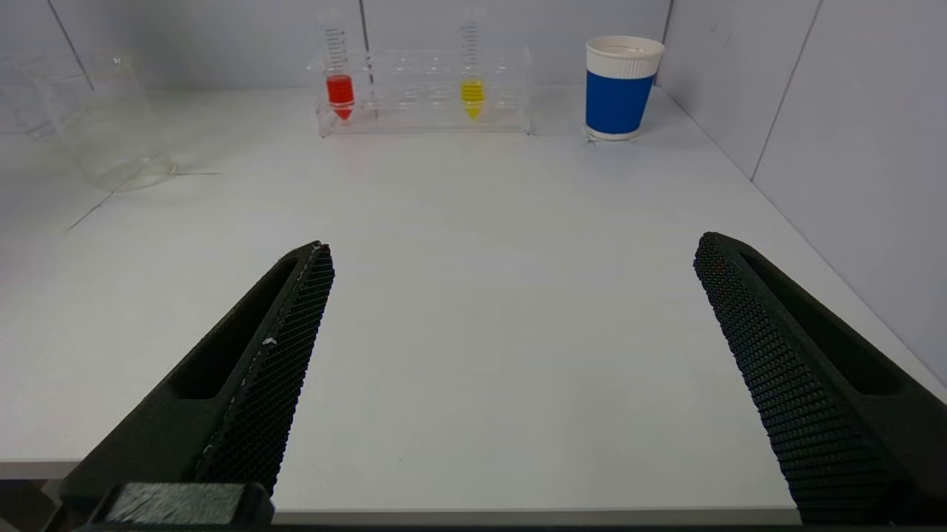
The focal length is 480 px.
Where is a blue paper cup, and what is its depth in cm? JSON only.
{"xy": [623, 58], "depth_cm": 45.5}
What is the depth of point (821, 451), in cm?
7.8
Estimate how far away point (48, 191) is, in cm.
43.9
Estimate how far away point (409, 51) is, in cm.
65.0
